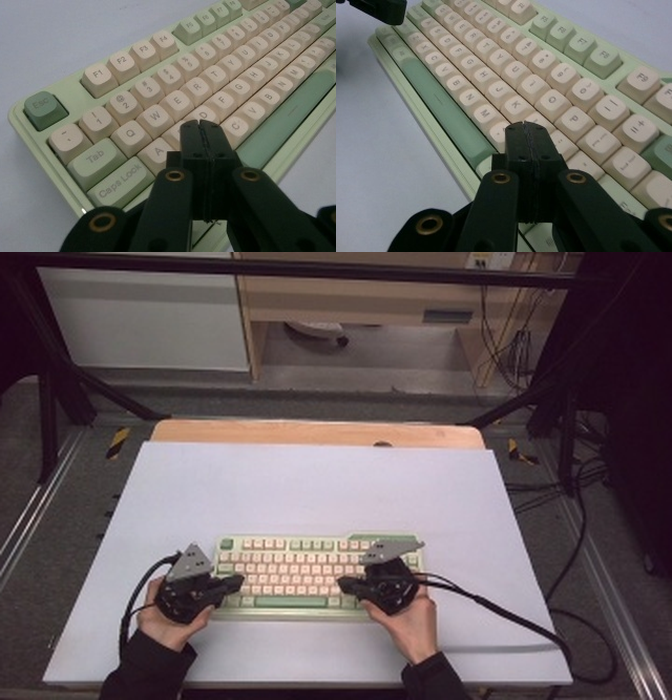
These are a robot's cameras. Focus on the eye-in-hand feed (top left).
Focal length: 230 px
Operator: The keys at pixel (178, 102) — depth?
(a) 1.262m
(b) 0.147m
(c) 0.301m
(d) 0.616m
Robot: (b) 0.147m
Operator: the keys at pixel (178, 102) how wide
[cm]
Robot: 1.7cm
